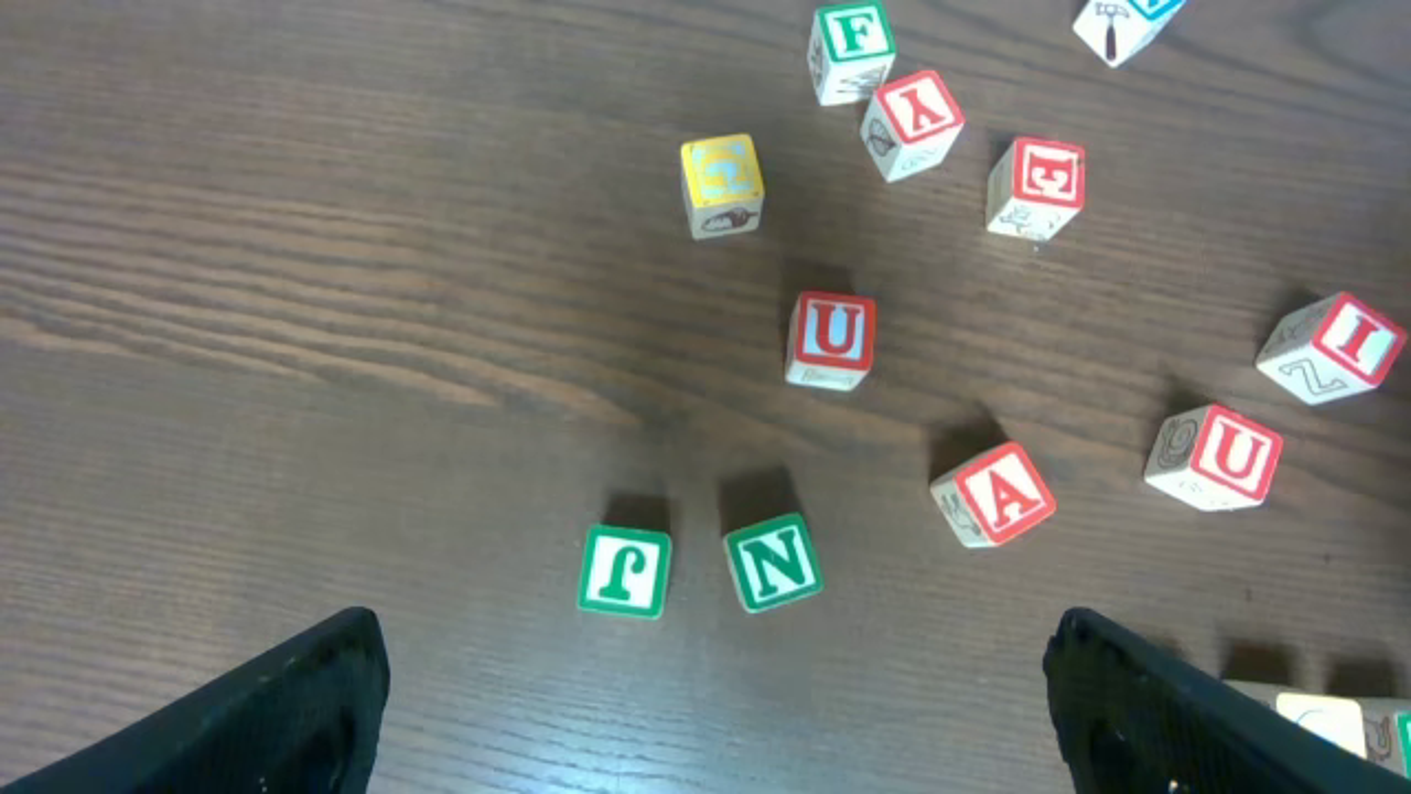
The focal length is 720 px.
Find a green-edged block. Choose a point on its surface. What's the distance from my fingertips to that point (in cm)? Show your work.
Where the fingertips would meet: at (702, 652), depth ≈ 9.5 cm
Green-edged block: at (777, 572), depth ≈ 25.6 cm
Forward = object depth - fingertip depth = 25.6 - 9.5 = 16.1 cm
Right of the fingertips ≈ 2.5 cm
Down from the fingertips ≈ 2.8 cm
Distance = √(forward² + right² + down²) = √(16.1² + 2.5² + 2.8²) = 16.5 cm
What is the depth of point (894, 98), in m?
0.305
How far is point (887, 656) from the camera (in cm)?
28.0
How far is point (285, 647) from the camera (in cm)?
8.0
